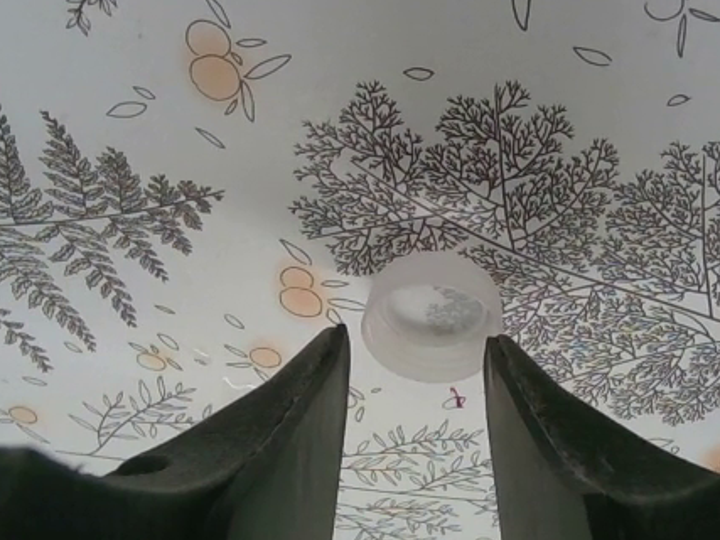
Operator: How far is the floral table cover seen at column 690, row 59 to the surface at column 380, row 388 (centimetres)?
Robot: They're about 11 centimetres apart.
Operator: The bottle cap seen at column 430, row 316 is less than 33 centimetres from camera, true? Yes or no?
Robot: Yes.
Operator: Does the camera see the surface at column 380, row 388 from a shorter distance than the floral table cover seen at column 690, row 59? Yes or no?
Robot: No.
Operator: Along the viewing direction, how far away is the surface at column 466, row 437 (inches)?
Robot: 8 inches.
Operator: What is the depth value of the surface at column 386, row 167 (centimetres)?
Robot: Its depth is about 14 centimetres.
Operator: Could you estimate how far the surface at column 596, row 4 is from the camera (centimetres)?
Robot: The surface at column 596, row 4 sits about 11 centimetres away.
